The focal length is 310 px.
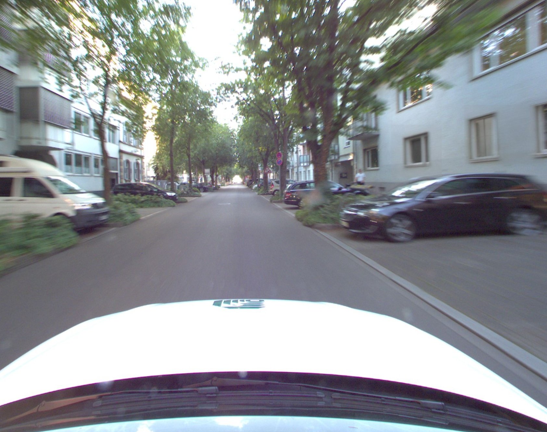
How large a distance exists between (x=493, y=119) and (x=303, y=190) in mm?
8004

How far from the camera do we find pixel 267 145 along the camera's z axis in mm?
29671

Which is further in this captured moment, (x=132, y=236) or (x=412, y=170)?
(x=412, y=170)

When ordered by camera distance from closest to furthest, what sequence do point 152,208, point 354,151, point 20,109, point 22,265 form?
point 22,265 < point 20,109 < point 152,208 < point 354,151

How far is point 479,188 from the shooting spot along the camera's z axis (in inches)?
309

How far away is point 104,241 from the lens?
8223 mm

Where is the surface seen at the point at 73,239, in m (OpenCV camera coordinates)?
(-5.67, 0.66, 8.37)

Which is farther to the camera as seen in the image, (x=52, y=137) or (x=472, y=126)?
(x=52, y=137)

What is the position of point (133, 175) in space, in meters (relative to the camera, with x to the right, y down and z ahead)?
(-14.70, -4.16, 31.02)

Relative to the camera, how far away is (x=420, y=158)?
54.8ft

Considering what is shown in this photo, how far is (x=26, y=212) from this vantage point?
27.5 feet

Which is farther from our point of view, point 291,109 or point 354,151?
point 354,151

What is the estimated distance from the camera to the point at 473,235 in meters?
8.14

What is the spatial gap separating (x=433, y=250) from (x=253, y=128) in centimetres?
2340

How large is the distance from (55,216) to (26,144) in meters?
8.46

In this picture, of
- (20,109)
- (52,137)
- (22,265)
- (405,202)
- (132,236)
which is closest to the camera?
(22,265)

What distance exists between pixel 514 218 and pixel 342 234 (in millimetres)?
3677

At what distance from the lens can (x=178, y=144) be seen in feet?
109

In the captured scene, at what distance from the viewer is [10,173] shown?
27.4ft

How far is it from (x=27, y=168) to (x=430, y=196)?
1078 cm

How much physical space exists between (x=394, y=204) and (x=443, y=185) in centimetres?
201

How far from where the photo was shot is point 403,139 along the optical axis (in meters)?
17.8

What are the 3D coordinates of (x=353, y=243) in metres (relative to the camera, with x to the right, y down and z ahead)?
(1.75, 0.59, 7.63)
